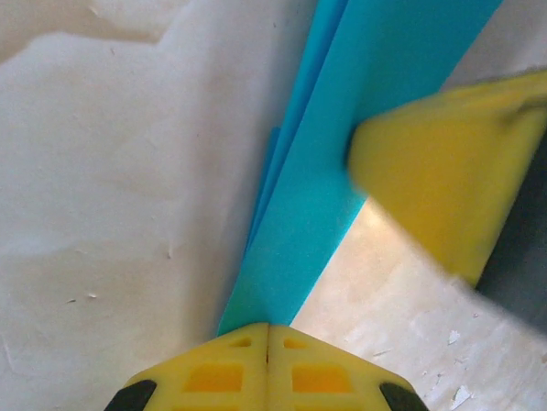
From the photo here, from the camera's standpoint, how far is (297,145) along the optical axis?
8.1 cm

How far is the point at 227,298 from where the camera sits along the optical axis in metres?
0.085

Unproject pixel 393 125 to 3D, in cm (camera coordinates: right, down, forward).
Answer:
(2.5, -1.7, 7.5)

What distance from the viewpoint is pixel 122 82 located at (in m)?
0.062

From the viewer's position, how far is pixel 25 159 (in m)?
0.057

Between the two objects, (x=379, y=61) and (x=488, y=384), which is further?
(x=488, y=384)

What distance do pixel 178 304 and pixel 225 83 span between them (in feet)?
0.156

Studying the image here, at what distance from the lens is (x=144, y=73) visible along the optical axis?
63 millimetres

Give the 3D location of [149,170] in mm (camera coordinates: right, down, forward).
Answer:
(-23, -7, 68)

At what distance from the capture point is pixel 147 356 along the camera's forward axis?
3.03 inches

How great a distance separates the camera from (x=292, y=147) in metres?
0.081

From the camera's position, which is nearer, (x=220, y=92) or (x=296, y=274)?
(x=220, y=92)

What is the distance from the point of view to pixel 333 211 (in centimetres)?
9.2

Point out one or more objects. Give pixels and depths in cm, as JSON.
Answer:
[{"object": "paper", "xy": [344, 127], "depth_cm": 8.6}]

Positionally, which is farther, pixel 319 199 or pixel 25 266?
pixel 319 199

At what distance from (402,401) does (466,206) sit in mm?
34

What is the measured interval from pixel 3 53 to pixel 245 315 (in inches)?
2.72

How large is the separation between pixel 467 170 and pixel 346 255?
4.7 cm
